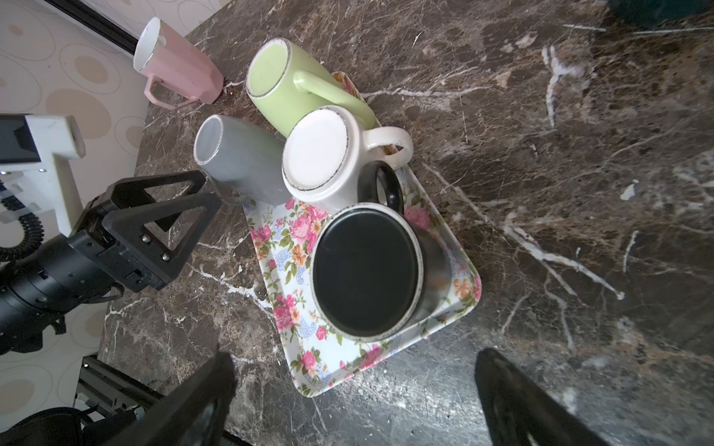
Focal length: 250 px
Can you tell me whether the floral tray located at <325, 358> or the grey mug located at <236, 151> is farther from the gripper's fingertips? The grey mug
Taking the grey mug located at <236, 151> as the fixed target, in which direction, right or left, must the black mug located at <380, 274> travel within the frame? Left
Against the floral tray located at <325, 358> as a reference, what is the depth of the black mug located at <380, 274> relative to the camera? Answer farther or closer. Closer
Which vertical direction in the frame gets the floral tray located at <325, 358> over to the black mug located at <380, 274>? Up
